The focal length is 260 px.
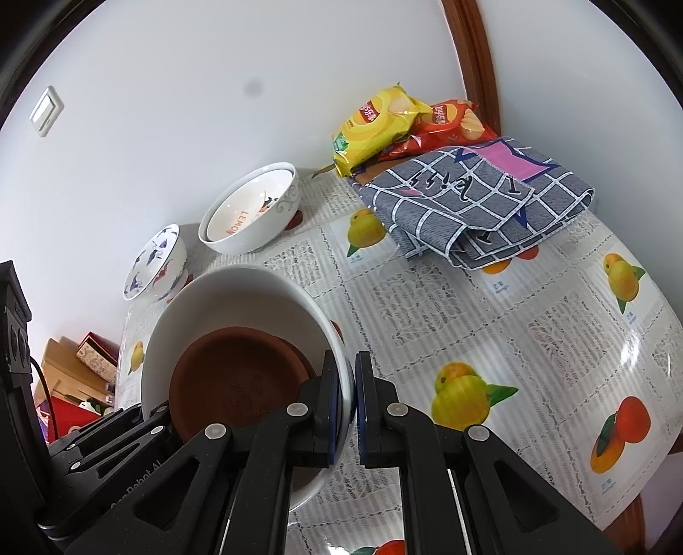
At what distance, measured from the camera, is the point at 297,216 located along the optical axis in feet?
1.386

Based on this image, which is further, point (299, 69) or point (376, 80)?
point (376, 80)

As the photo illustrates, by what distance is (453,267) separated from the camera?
0.265m

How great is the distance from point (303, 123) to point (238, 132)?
0.124m

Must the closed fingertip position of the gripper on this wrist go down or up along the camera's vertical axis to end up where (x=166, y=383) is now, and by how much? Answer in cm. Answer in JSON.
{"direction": "down", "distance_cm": 1.8}

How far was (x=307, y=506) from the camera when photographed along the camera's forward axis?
0.595 ft

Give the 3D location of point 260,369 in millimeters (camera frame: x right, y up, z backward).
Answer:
(-41, -38, -118)

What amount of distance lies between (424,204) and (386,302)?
110 mm

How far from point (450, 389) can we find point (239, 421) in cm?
17.3

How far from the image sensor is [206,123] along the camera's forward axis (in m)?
0.355

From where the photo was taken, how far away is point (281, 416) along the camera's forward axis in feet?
0.240

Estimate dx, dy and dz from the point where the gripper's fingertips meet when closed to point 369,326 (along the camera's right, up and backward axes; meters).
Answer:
(0.022, 0.000, -0.138)

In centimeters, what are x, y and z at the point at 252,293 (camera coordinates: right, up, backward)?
(-4.9, -0.1, -13.1)

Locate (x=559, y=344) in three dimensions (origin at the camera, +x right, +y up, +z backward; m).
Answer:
(0.198, -0.050, -0.181)

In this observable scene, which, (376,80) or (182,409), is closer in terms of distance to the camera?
(182,409)

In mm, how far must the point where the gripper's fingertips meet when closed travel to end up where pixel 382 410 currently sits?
50

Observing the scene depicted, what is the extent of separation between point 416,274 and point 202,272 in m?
0.383

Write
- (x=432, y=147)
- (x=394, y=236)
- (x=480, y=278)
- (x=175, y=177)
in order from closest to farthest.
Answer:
(x=480, y=278), (x=394, y=236), (x=432, y=147), (x=175, y=177)

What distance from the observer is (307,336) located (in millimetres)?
129

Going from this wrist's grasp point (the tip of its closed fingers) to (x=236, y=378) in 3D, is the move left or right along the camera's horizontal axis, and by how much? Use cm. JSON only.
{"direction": "left", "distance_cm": 5.6}

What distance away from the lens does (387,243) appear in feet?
1.055

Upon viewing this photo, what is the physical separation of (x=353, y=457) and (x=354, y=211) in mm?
320

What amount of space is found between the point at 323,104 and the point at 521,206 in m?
0.387

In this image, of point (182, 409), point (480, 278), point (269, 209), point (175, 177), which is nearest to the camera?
point (182, 409)

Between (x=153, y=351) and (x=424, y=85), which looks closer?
(x=153, y=351)

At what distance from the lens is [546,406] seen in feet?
0.528

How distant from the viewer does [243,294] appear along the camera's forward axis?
5.26 inches
